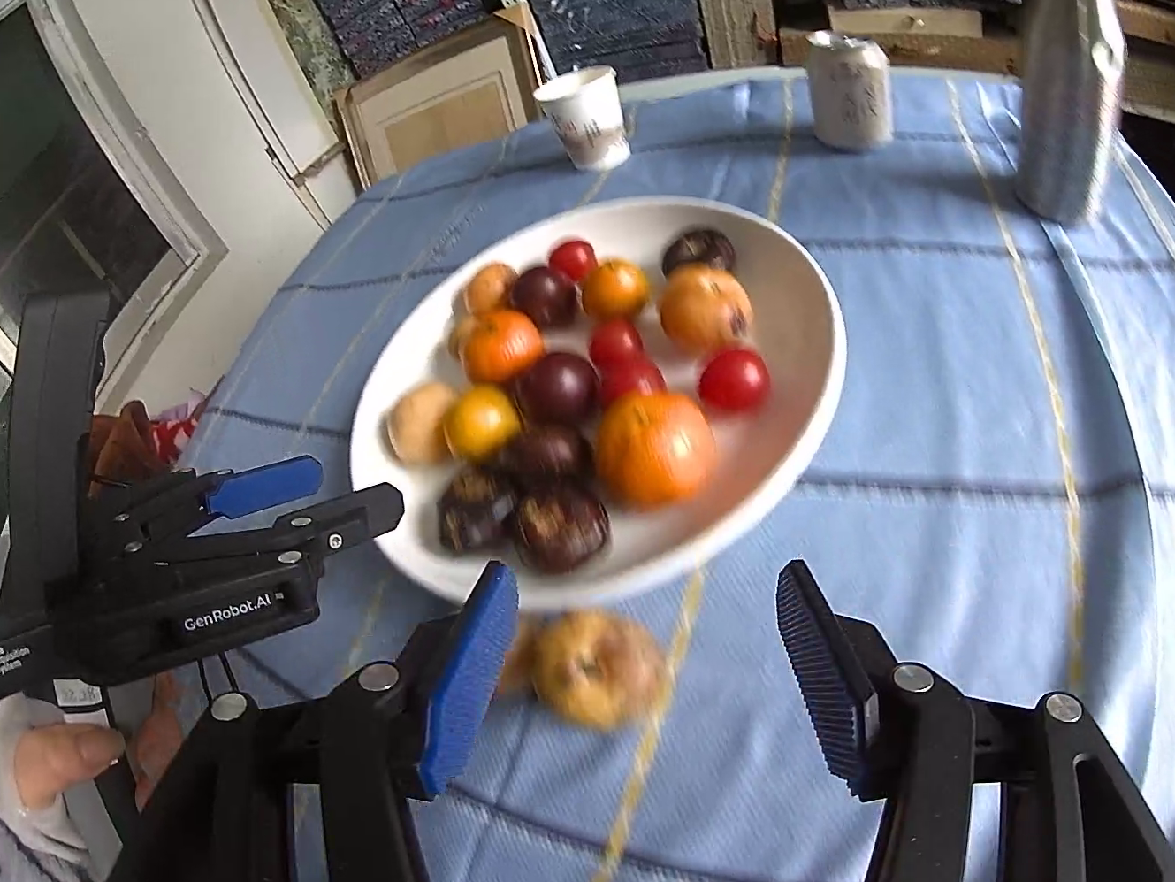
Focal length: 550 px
Q: The tomato seen at (736, 375) won't move. To reach it, does the dark purple fruit seen at (560, 523) go up or down in the image?
A: Up.
Q: Does the dark purple fruit seen at (560, 523) measure under 7 centimeters across?
A: Yep.
Q: To get to the plate seen at (766, 447), must the dark purple fruit seen at (560, 523) move right or left in the picture?
A: Right.
Q: From this view, does the tomato seen at (736, 375) appear wider than 1 centimeter?
A: Yep.
